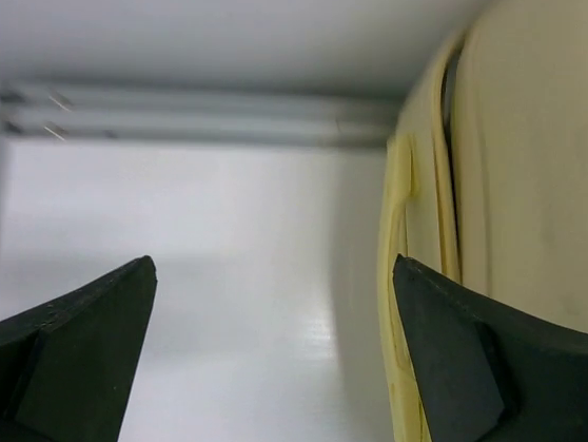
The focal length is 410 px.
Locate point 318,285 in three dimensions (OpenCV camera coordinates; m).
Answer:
(0.021, 0.054, 0.346)

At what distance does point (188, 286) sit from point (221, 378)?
77 millimetres

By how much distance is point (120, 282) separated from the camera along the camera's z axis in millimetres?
120

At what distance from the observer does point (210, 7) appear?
29.8 centimetres

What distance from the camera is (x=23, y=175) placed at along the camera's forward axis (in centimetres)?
33.0

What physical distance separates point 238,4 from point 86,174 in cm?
18.1

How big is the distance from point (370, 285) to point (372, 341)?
0.151 ft

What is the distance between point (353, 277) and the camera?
351 mm

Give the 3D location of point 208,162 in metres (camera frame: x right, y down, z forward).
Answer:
(-0.073, -0.050, 0.351)

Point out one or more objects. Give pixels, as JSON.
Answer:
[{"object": "luggage", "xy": [541, 225]}]

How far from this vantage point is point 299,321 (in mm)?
340

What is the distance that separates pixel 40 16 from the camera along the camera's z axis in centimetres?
30.2

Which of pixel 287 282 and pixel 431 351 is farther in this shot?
pixel 287 282

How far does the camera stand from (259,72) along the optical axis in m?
0.37

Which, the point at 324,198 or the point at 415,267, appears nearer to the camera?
the point at 415,267

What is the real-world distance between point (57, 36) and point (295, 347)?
31.3cm

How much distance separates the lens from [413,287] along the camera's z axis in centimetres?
12.6
